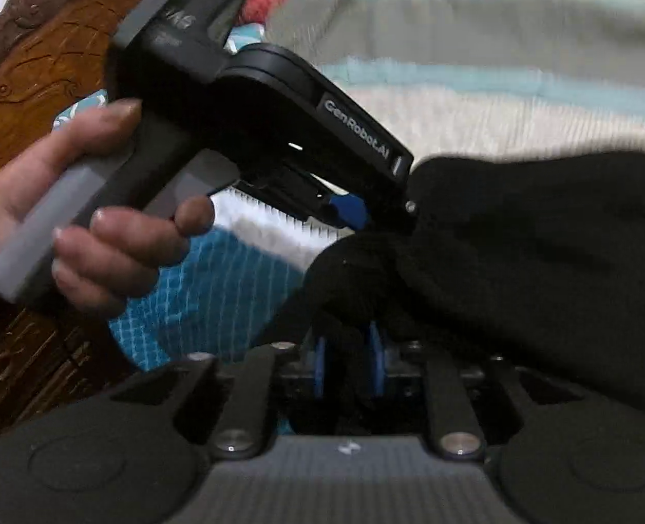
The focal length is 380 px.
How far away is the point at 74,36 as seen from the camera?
2.405 ft

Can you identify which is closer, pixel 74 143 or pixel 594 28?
pixel 74 143

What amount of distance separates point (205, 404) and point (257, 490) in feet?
0.117

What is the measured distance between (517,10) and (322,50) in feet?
1.398

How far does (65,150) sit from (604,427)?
194mm

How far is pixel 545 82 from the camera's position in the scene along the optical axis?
0.442 metres

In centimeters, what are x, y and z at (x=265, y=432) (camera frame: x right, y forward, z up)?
(-1.0, 6.2, -3.0)

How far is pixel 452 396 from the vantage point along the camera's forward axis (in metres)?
0.070

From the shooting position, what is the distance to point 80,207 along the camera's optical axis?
13.7 centimetres

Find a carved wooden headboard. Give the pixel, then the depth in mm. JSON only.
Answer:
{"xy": [47, 43], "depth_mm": 689}

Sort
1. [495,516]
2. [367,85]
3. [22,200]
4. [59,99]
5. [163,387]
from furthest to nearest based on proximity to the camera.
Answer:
[59,99], [367,85], [22,200], [163,387], [495,516]

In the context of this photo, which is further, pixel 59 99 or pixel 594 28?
pixel 59 99

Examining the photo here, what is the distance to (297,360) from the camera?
0.100 m

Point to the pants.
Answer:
(561, 259)

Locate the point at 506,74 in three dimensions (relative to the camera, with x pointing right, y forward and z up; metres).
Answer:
(0.280, 0.490, 0.287)

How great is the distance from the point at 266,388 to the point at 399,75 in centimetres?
63.6

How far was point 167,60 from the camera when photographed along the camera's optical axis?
0.114 m

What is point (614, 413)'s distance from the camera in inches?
2.08

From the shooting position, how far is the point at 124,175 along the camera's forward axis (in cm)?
14.0
